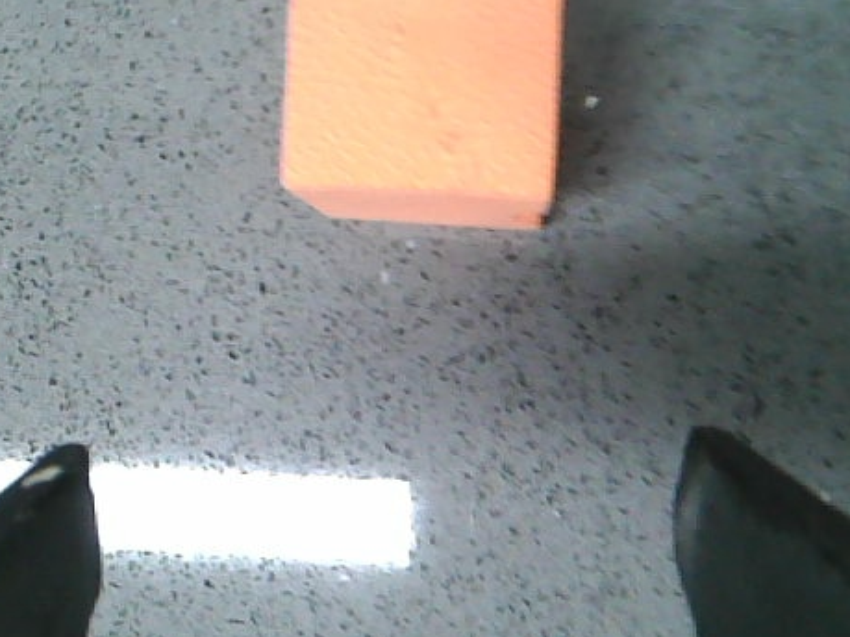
How far forward must the end effector still travel before its fingertips draw level with the orange cube? (in metres) 0.106
I need to point straight at the orange cube. How much left/right, how much up/down? (in metres) Use signs: + is right and down. [0.005, -0.048]
